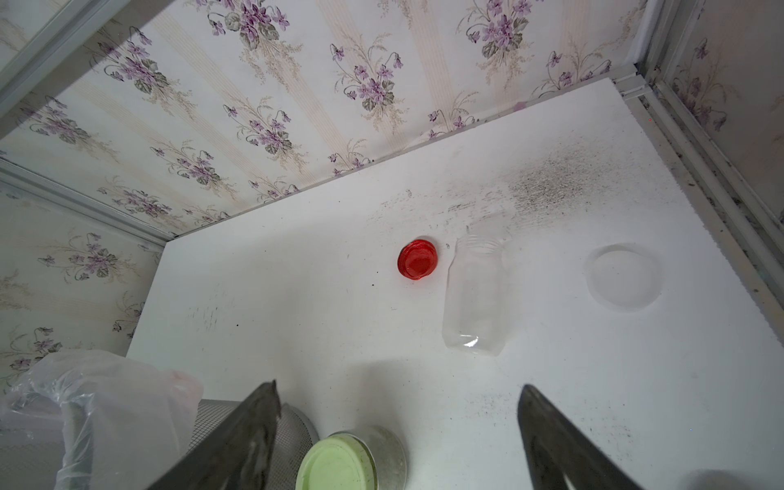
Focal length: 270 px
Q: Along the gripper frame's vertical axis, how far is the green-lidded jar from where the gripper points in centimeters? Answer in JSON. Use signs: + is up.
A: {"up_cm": -20}
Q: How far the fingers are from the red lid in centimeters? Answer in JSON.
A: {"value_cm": 35}
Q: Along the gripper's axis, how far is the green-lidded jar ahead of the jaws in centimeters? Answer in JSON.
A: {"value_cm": 9}
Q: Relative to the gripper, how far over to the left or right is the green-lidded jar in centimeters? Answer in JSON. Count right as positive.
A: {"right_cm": -4}
